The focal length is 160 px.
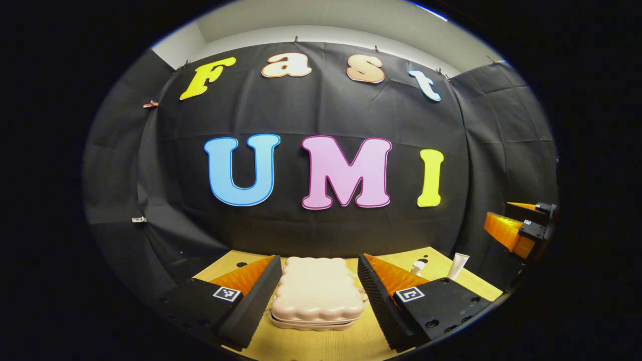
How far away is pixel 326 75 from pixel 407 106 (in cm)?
42.7

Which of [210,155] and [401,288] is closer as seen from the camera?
[401,288]

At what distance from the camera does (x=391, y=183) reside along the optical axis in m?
0.64

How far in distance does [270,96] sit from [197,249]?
0.94m

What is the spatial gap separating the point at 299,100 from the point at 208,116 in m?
0.41

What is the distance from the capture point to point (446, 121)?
2.210 ft

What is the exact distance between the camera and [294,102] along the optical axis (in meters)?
0.58

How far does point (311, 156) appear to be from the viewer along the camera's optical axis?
0.59 m

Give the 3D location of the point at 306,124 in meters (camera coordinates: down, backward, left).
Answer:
(-0.264, -0.590, 0.068)

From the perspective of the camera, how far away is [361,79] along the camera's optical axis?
2.016ft

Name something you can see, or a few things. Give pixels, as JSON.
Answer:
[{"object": "small white pump bottle", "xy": [418, 267]}, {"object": "white squeeze tube", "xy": [457, 266]}, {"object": "light wooden table", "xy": [321, 346]}, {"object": "pale pink scalloped plastic suitcase", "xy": [317, 293]}]

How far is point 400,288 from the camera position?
0.07m

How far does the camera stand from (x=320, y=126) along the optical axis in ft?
1.96

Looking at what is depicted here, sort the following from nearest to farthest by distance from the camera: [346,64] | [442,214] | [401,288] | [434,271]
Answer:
[401,288], [434,271], [346,64], [442,214]

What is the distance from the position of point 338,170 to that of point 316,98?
1.174 ft

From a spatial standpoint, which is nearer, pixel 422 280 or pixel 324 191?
pixel 422 280

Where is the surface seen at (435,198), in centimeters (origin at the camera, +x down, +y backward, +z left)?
(8.1, -66.9, -55.6)

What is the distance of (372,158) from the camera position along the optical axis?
61.8cm
